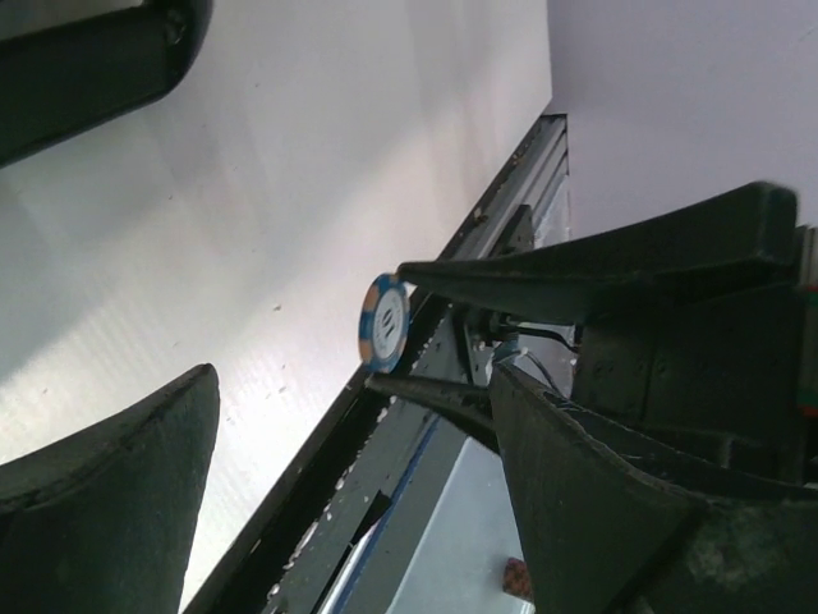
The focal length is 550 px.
Along the gripper's pointing direction, would the blue poker chip at (386, 307) lie beyond a 1 inch advance? Return a boolean.
Answer: True
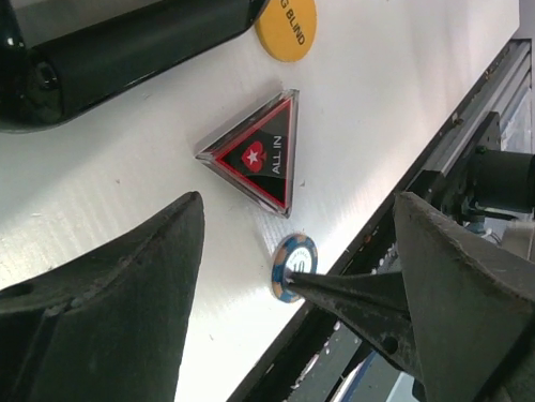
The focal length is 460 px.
Along the gripper's pointing direction, would the triangle at (249, 155) lie beyond a 1.3 inches advance? Return a boolean.
Answer: True
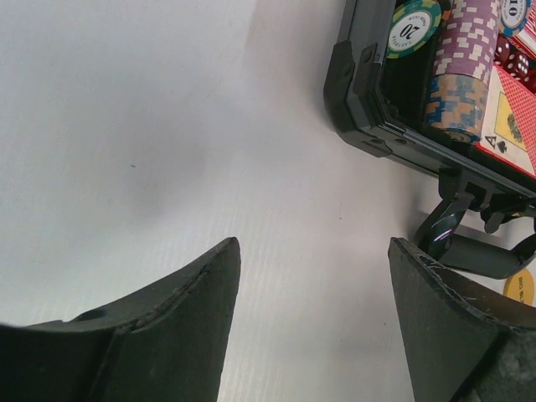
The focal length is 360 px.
Along the gripper's pointing direction, would the poker chip at (416, 16) lie beyond a 3.2 inches advance? Return a boolean.
Answer: True
